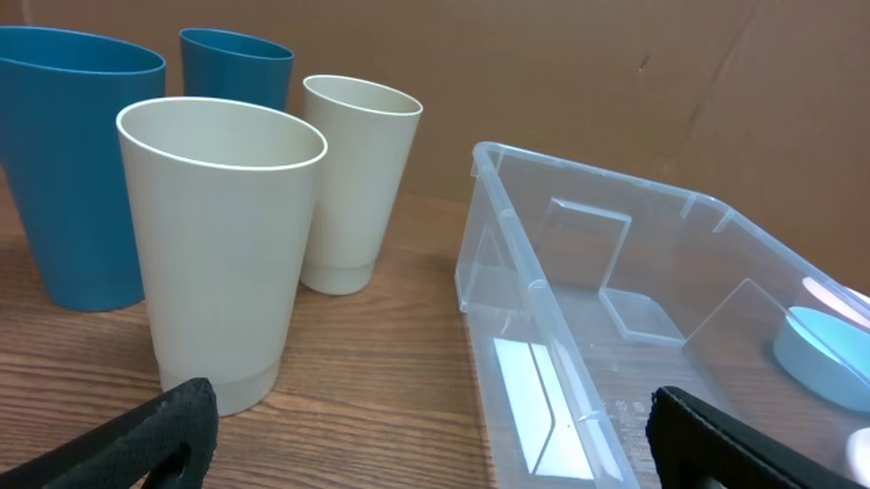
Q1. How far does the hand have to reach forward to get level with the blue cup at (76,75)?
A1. Roughly 6.5 in ahead of the tips.

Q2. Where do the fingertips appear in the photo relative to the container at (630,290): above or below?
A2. In the photo, the fingertips are below the container at (630,290).

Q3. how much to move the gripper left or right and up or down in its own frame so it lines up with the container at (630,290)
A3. It's 8.4 in right and 7.4 in down in the gripper's frame.

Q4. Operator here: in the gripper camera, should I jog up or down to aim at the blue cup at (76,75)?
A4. Up, in the image.

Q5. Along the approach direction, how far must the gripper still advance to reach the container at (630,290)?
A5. Close to 13.7 in.

